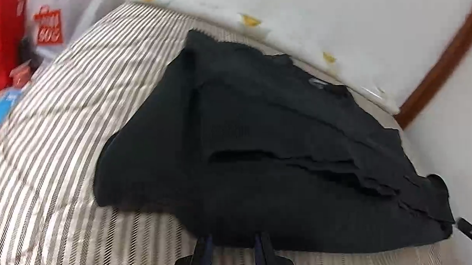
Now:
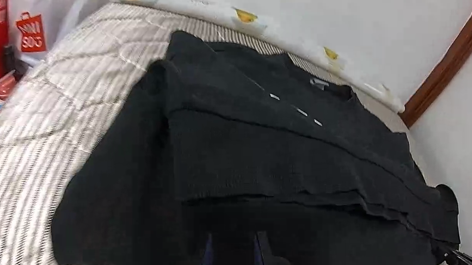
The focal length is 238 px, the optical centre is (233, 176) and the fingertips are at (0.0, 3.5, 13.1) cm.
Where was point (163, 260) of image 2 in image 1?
[190, 209]
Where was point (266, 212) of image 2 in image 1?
[275, 175]
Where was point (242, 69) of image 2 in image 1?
[250, 66]
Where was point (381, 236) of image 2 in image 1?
[375, 209]
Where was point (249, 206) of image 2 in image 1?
[262, 166]
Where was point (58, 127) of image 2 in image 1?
[90, 102]
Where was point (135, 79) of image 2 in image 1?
[157, 67]
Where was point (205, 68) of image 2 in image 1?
[223, 58]
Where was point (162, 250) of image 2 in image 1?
[188, 204]
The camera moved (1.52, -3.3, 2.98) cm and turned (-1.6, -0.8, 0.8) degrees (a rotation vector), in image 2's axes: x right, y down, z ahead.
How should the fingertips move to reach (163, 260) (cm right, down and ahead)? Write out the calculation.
Match in image 1: (190, 209)
Lens distortion: too large to triangulate
Depth by eye ≈ 13.6 cm
Right of the camera ≈ -4.3 cm
Down from the camera ≈ 5.1 cm
From the fingertips = (right, down, depth) − fingertips = (-4.3, 5.1, 13.6) − (0.0, 3.5, 13.1) = (-4.3, 1.6, 0.5) cm
Between the fingers? maybe
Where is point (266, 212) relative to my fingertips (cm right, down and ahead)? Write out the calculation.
Match in image 1: (275, 175)
Lens distortion: small
Without the rotation = (275, 175) rotated by (1.6, 0.8, -0.8) degrees = (278, 168)
Disparity in y = 168 − 212 = -44 px
Pixels from centre = 168 − 176 = -8 px
Depth = (focal length × move down − pixels from centre × move ahead) ÷ disparity = (238 × (-3.3) − (-8) × 2.98) ÷ (-44) = (-785.4 − (-23.84)) ÷ (-44) = -761.56 ÷ (-44) = 17.3 cm
Right of the camera = (x − centre x) × depth ÷ focal length = (266 − 233) × 17.3 ÷ 238 = 2.4 cm
Down from the camera = (y − centre y) × depth ÷ focal length = (212 − 176) × 17.3 ÷ 238 = 2.6 cm
From the fingertips = (right, down, depth) − fingertips = (2.4, 2.6, 17.3) − (0.0, 3.5, 13.1) = (2.4, -0.9, 4.2) cm
Between the fingers? no
